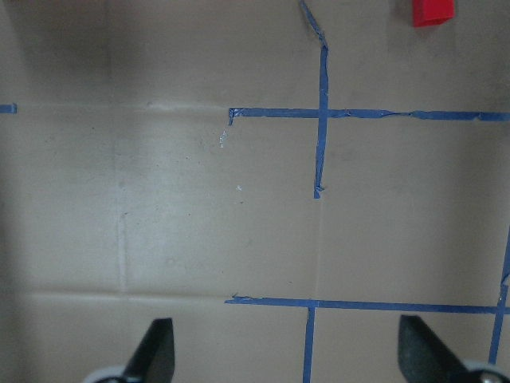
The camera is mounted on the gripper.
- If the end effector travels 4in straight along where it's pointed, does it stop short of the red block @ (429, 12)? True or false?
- true
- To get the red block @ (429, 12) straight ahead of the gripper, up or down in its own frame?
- up
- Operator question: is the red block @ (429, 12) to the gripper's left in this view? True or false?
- false
